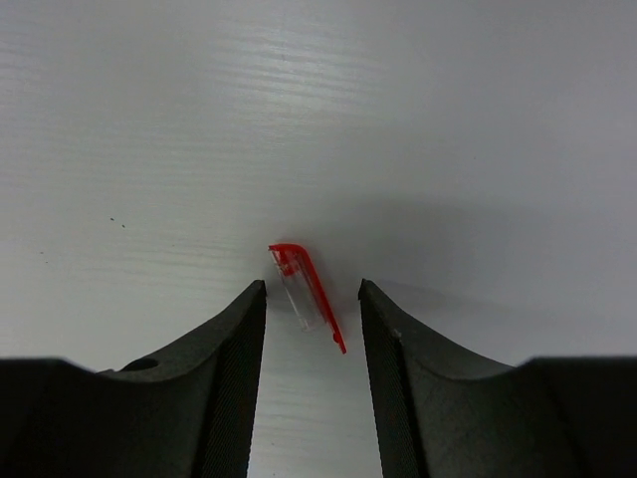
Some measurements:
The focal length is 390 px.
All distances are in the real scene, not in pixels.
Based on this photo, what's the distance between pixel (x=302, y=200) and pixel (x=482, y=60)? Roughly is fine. approximately 8 centimeters
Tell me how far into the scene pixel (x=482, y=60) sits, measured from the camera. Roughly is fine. approximately 14 centimeters
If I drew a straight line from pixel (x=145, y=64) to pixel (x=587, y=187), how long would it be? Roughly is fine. approximately 17 centimeters
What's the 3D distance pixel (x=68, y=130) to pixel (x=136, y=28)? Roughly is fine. approximately 5 centimeters
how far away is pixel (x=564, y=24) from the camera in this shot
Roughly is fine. approximately 13 centimeters
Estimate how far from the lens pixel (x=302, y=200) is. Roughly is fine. approximately 15 centimeters
